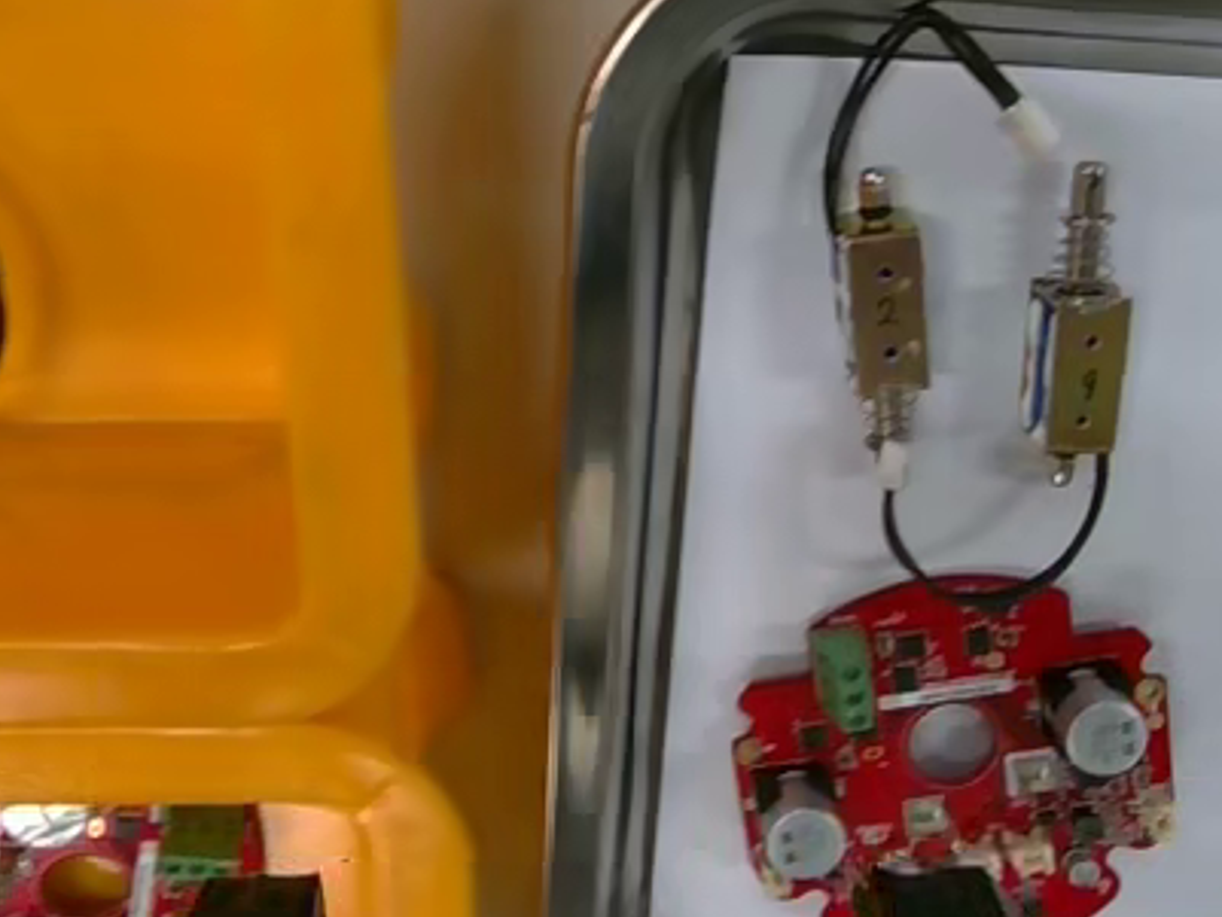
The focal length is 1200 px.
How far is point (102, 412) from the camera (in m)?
0.229
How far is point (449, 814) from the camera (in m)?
0.184
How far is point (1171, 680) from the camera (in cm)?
25.6
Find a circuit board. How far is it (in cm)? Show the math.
Location: (1031, 750)
Endpoints: (735, 758), (1171, 758)
Apparent size = 1171 - 735 = 436 px
Actual size ≈ 9.3 cm
Depth = focal length * actual size / apparent size = 1200 * 9.3 / 436 = 25.6 cm
